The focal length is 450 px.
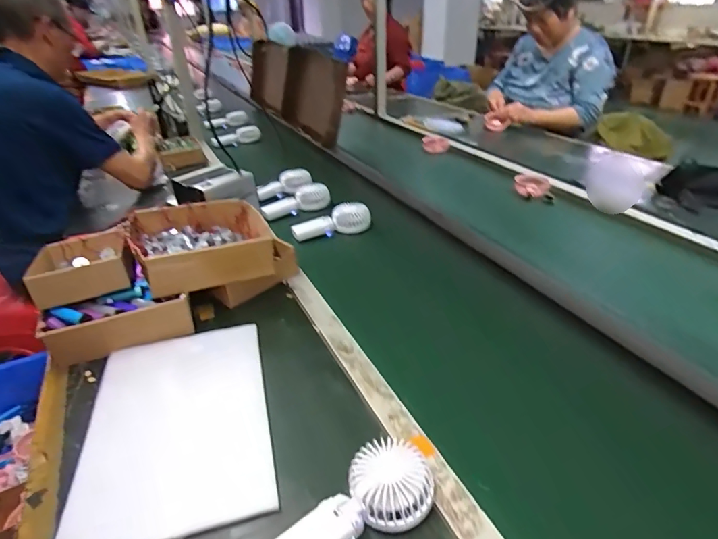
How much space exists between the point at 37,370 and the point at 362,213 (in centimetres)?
80.5

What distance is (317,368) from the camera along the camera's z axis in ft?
2.138

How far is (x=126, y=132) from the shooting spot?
1.381 m

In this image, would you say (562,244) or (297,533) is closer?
(297,533)

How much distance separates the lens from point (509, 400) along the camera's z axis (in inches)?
26.36

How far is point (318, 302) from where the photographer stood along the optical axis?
0.787 m

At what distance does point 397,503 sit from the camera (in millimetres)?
452

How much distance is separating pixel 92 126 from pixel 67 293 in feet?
1.914

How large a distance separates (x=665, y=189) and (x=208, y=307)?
3.565ft

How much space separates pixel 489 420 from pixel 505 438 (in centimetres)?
3.4

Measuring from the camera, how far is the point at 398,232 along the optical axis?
101.0cm

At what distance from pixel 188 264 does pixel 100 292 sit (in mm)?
140

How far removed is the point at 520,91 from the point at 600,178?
0.569 meters

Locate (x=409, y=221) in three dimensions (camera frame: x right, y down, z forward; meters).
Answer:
(0.112, -0.108, 1.018)

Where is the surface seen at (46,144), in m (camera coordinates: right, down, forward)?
(-0.723, -0.289, 1.054)

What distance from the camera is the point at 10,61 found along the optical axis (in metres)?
1.033

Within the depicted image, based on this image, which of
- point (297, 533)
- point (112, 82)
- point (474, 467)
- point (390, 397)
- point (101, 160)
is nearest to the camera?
point (297, 533)

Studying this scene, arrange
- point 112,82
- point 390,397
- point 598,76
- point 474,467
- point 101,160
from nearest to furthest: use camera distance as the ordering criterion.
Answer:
point 390,397, point 474,467, point 101,160, point 598,76, point 112,82

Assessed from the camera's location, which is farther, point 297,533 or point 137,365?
point 137,365

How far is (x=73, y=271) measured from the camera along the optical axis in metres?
0.660

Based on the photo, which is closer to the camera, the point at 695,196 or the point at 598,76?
the point at 695,196

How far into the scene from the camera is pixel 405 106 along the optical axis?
6.903 feet

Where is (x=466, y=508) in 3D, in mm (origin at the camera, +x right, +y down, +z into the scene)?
(112, 249, 475)
